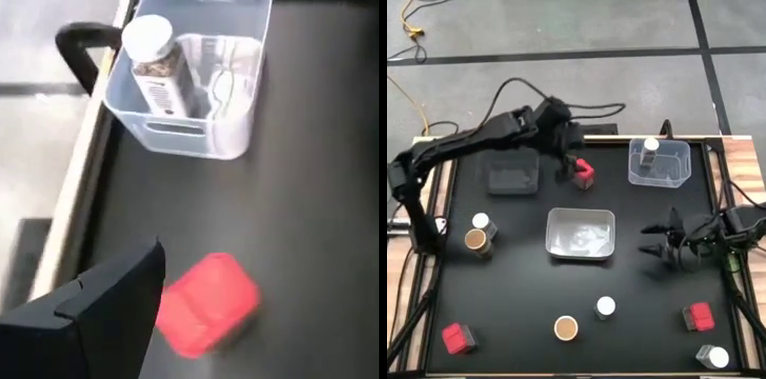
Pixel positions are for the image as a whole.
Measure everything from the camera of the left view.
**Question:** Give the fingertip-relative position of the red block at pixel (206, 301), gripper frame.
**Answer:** 3.6 cm to the left, 11.2 cm down, 12.1 cm forward

